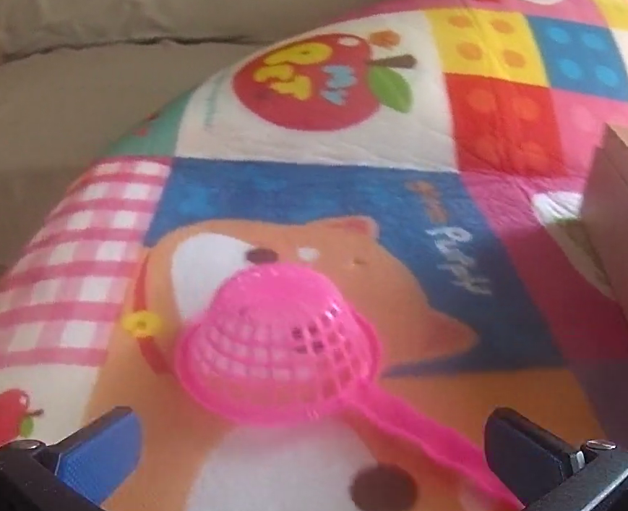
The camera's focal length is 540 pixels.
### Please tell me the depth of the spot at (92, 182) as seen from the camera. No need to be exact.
33 cm

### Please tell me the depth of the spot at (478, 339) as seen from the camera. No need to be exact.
23 cm

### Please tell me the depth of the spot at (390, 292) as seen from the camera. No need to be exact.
26 cm

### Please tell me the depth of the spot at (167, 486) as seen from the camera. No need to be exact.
16 cm

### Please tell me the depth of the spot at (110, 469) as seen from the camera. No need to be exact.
11 cm

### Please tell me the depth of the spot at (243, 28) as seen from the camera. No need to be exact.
108 cm

